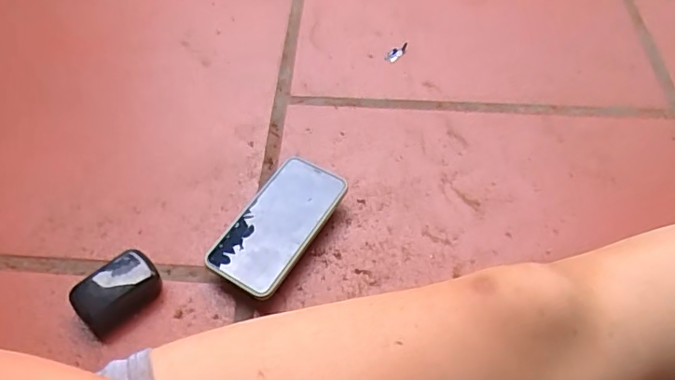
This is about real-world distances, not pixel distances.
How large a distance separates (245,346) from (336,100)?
1.341 ft

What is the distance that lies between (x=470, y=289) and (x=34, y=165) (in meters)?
0.509

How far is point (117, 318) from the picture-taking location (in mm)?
471

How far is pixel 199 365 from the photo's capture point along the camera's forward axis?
0.328 metres

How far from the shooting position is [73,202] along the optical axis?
55.7cm

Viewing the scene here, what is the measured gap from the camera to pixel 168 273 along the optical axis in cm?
52.1

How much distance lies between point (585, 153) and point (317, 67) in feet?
1.167

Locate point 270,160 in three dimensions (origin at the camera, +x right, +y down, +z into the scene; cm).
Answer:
(-7.8, -3.5, 61.2)

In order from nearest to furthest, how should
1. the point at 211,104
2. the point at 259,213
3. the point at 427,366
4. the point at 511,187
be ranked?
the point at 427,366
the point at 259,213
the point at 511,187
the point at 211,104

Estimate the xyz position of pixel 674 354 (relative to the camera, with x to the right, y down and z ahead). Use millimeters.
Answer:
(217, 106, 335)

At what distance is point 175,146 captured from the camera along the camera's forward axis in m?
0.616

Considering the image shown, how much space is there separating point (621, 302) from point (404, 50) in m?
0.492

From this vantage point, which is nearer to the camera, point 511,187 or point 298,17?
point 511,187

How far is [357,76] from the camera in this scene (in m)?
0.709

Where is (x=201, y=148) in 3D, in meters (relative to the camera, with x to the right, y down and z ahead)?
(-0.161, -0.049, 0.616)

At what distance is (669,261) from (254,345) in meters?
0.297

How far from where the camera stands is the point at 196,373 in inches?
12.72

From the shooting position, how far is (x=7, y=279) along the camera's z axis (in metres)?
0.515

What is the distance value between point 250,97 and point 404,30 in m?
0.246

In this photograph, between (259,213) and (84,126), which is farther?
(84,126)

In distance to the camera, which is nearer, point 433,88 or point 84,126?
point 84,126

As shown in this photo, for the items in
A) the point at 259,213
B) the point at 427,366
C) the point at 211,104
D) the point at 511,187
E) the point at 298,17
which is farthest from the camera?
the point at 298,17

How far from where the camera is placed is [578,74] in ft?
2.494
